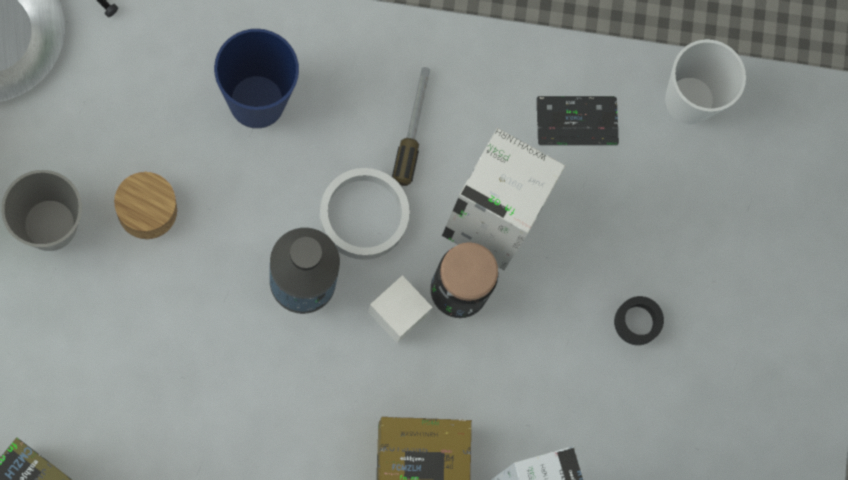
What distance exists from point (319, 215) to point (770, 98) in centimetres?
49.8

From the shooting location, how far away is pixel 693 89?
2.019 meters

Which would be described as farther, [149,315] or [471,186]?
[149,315]

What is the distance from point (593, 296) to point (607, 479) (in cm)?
18.9

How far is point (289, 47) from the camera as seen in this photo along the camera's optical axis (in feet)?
6.155

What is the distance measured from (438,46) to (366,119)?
11.1 centimetres

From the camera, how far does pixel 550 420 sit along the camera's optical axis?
6.351 feet

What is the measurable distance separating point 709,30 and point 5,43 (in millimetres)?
1179

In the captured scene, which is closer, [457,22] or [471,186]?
[471,186]

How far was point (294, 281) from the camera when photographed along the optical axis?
1828 millimetres

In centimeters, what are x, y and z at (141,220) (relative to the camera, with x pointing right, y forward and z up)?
(-28.3, 190.3, 2.0)

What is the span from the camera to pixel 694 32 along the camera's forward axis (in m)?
2.775

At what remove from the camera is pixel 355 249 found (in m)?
1.932

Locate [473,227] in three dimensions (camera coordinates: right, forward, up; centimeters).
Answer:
(4.9, 186.9, 1.2)

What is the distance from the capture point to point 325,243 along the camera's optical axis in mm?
1839

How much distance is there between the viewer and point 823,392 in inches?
77.38
